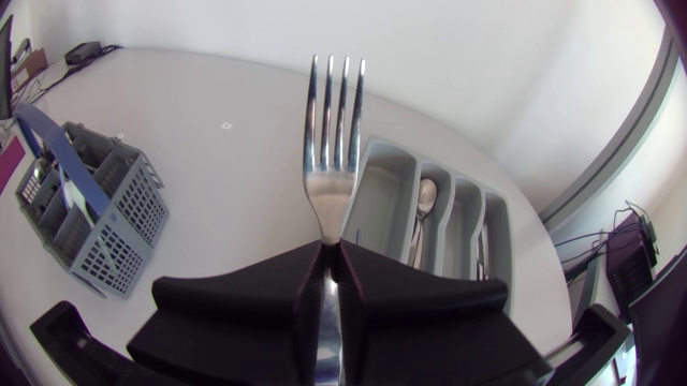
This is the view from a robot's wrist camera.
Prompt: The fork @ (331, 190) is how far from the camera?
Response: About 95 mm.

Prompt: I'm trying to figure out if the organizer @ (378, 182) or the point at (450, 72) is closer to the camera. Which?
Response: The organizer @ (378, 182).

Prompt: Calculate the distance from the spoon @ (427, 197) to the organizer @ (378, 182).
Response: About 85 mm.

Prompt: Please report the distance between the lens and the point at (381, 72).
Response: About 549 mm.

